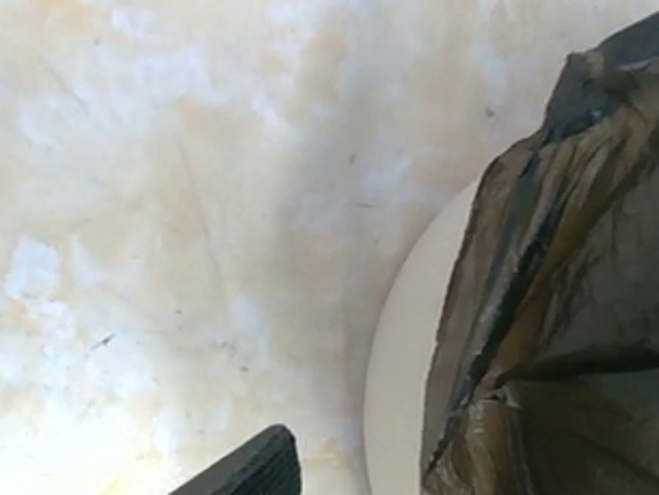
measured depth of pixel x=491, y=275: 0.218 meters
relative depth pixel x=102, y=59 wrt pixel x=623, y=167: 0.095 meters
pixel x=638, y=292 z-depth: 0.184 meters
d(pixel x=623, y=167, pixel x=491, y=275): 0.040 meters
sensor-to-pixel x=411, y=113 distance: 0.344 meters
